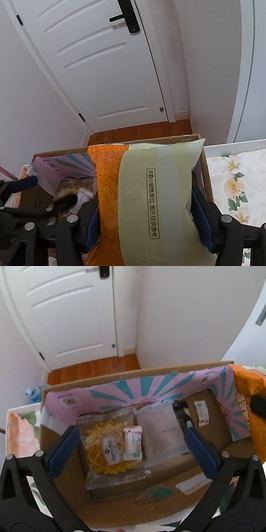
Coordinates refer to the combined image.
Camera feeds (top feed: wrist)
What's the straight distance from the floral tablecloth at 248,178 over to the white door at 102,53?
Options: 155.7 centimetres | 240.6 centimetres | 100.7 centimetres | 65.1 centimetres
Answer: 100.7 centimetres
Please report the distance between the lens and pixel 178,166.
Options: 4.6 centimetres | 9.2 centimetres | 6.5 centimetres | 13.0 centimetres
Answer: 9.2 centimetres
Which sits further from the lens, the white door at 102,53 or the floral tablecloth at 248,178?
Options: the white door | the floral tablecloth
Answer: the white door
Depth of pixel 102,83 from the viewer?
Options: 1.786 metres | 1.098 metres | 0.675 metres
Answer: 1.098 metres
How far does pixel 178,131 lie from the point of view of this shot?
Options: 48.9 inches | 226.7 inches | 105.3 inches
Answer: 48.9 inches
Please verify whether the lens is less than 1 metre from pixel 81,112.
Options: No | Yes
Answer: No
